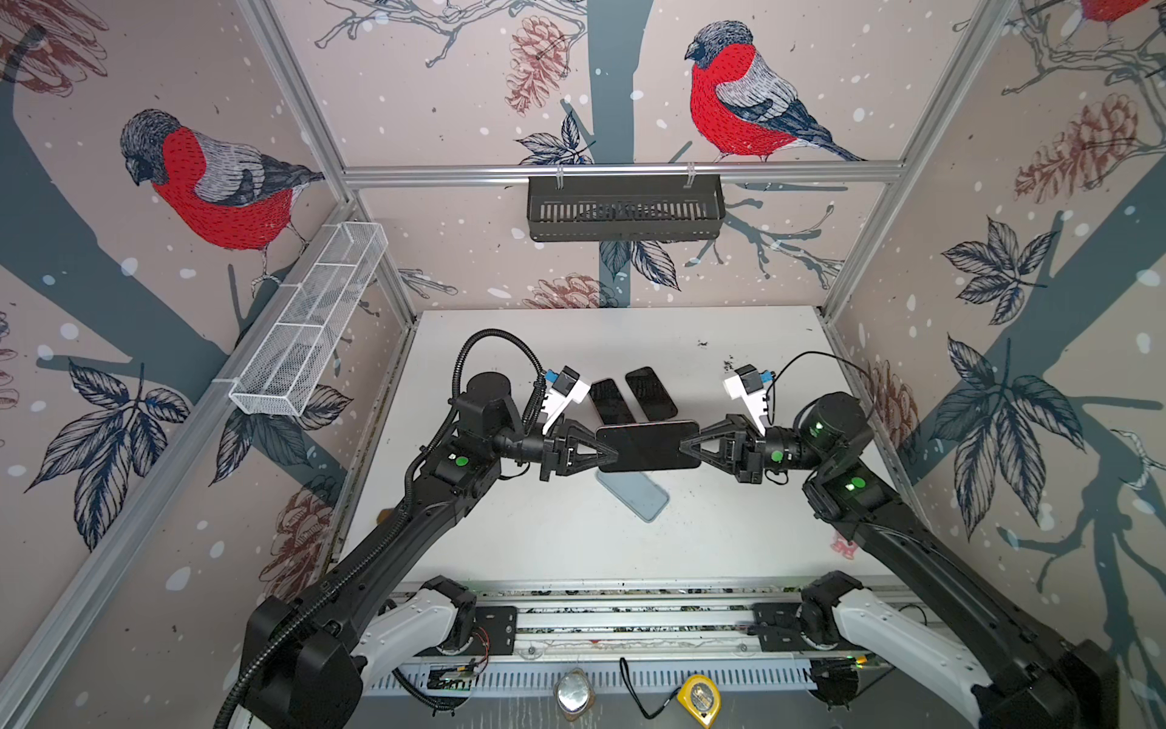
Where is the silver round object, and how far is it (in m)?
(574, 691), 0.603 m
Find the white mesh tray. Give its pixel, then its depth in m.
(285, 368), 0.726 m
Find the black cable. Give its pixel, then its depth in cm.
(625, 674), 70.7 cm
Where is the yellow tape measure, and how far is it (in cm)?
(699, 695), 67.1 cm
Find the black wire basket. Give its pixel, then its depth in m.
(631, 208), 1.079 m
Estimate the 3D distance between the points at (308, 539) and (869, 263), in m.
1.398
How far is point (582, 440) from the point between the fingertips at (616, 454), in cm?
5.8
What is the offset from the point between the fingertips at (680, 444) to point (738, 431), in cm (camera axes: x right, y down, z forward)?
7.1, -2.4, -2.9
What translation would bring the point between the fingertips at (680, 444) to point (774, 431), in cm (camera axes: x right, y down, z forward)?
12.6, -2.2, -1.5
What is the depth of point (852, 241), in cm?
109.7
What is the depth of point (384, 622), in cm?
53.4
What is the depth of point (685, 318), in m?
1.229
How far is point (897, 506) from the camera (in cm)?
53.0
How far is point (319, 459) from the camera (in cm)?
90.7
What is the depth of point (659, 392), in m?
1.064
